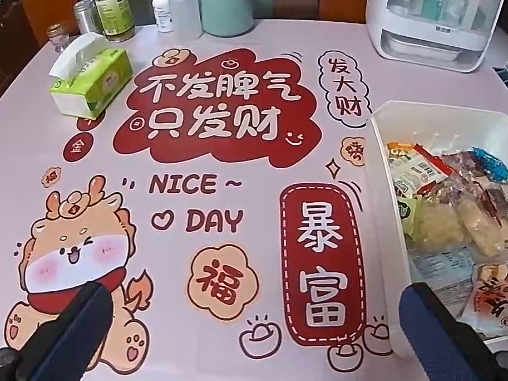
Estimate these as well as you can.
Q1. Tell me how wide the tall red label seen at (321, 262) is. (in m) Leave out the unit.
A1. 0.10

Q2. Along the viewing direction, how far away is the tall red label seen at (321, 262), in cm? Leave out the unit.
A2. 39

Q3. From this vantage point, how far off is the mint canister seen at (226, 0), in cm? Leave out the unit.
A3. 61

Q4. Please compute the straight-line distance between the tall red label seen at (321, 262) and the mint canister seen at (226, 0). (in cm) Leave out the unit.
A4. 53

